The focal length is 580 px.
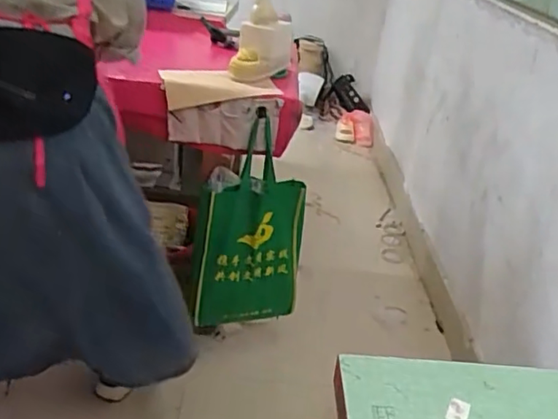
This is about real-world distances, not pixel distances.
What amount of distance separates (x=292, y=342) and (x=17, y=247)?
3.076 ft

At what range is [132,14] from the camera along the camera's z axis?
39.98 inches

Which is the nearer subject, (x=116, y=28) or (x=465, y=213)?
(x=116, y=28)

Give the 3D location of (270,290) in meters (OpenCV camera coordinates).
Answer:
(-0.024, 0.224, 1.600)

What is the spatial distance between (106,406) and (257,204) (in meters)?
0.67

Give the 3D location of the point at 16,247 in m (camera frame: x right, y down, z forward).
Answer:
(-0.495, 0.072, 1.093)

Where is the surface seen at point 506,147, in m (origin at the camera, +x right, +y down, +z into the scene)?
(0.632, -0.173, 1.613)

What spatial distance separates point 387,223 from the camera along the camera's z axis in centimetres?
248.4

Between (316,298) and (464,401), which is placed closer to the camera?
(464,401)

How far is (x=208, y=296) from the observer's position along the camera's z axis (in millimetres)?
1550

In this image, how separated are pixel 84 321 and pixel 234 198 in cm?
48.6

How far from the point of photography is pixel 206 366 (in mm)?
1669

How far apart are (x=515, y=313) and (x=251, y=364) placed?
739mm

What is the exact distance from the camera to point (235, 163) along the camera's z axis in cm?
149.2

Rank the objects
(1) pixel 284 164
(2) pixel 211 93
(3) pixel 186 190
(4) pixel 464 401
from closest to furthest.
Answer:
1. (4) pixel 464 401
2. (2) pixel 211 93
3. (3) pixel 186 190
4. (1) pixel 284 164

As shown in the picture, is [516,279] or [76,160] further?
[516,279]

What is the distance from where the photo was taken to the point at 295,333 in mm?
1816

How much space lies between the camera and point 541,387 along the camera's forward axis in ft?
2.02

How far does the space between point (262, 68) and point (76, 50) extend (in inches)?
24.21

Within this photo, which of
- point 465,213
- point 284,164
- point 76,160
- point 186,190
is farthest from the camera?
point 284,164

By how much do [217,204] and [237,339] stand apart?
514 millimetres

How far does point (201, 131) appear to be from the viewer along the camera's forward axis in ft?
4.68

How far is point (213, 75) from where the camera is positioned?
57.38 inches
